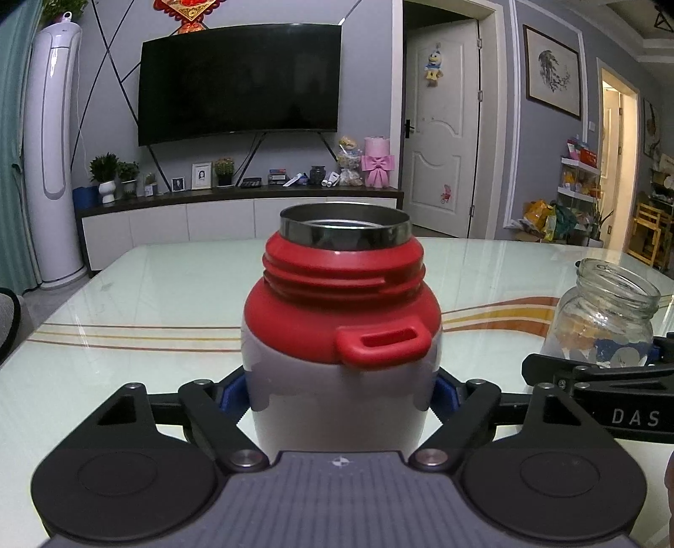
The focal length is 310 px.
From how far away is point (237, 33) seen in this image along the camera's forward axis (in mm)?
1192

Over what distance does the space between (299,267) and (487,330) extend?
0.872 ft

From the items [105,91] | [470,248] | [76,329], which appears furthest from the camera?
[105,91]

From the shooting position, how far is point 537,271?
17.88 inches

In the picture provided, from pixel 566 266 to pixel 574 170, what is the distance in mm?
2040

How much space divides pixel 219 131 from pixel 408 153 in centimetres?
161.9

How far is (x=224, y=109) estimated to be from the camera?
4.571 ft

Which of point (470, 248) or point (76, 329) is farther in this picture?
point (470, 248)

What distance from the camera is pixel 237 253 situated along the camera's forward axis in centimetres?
46.8

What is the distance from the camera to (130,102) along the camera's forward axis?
132.6 cm

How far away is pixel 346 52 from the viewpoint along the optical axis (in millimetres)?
1406

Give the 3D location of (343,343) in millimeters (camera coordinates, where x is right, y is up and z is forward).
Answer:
(1, -13, 77)

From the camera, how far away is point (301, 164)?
1.68 meters

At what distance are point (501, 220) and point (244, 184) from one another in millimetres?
1703

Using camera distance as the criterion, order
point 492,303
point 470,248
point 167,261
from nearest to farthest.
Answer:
1. point 492,303
2. point 167,261
3. point 470,248

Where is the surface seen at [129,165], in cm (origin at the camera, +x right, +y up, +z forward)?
(-124.8, 75.2, 146.8)

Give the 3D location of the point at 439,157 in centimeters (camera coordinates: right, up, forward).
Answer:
(78.9, 104.1, 222.3)

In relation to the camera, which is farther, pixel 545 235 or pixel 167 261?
pixel 545 235

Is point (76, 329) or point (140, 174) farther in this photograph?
point (140, 174)

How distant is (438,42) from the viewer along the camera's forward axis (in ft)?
6.03

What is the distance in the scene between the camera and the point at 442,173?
2.25m

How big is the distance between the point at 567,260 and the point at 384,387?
0.64 m

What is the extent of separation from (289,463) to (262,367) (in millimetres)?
39
